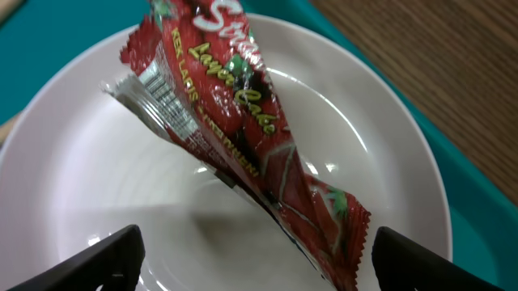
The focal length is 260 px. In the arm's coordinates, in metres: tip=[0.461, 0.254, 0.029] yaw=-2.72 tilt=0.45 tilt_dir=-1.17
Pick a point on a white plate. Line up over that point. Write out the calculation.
White plate: pixel (98, 178)
Where the gripper would land: (256, 219)
Gap right in the picture ≈ -0.072 m
Gap up in the picture ≈ 0.019 m
Picture right, in the arm's axes = (cos(yaw), sin(yaw)) = (cos(-2.72), sin(-2.72)) = (-0.912, -0.409)
Picture up, in the arm's axes = (-sin(yaw), cos(yaw)) = (0.409, -0.912)
Move = gap right * picture right + gap up * picture up = -0.072 * (-0.912, -0.409) + 0.019 * (0.409, -0.912) = (0.073, 0.012) m
New position = tip + move = (0.461, 0.254) + (0.073, 0.012) = (0.534, 0.266) m
Distance to move = sqrt(0.073^2 + 0.012^2) = 0.074 m
Lined up already (within 0.02 m)? 0.074 >= 0.02, so no
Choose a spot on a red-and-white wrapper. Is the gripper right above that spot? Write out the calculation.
Red-and-white wrapper: pixel (242, 121)
Where the gripper would land: (256, 219)
Gap right in the picture ≈ -0.004 m
Gap up in the picture ≈ 0.042 m
Picture right, in the arm's axes = (cos(yaw), sin(yaw)) = (cos(-2.72), sin(-2.72)) = (-0.912, -0.409)
Picture up, in the arm's axes = (-sin(yaw), cos(yaw)) = (0.409, -0.912)
Move = gap right * picture right + gap up * picture up = -0.004 * (-0.912, -0.409) + 0.042 * (0.409, -0.912) = (0.021, -0.037) m
New position = tip + move = (0.461, 0.254) + (0.021, -0.037) = (0.482, 0.217) m
Distance to move = sqrt(0.021^2 + (-0.037)^2) = 0.043 m
Lined up (within 0.02 m)? 0.043 >= 0.02, so no
